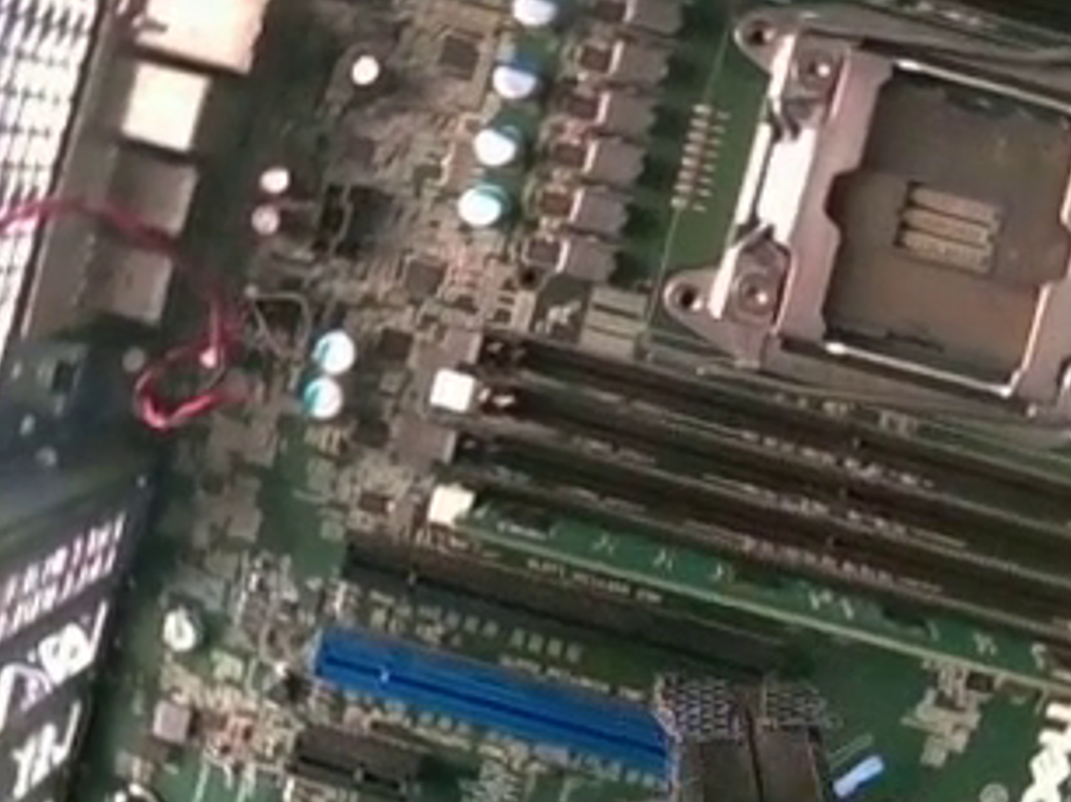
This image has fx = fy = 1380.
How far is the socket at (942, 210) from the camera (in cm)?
28.5
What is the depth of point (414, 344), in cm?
28.5
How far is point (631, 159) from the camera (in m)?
0.28
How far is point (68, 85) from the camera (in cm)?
24.5
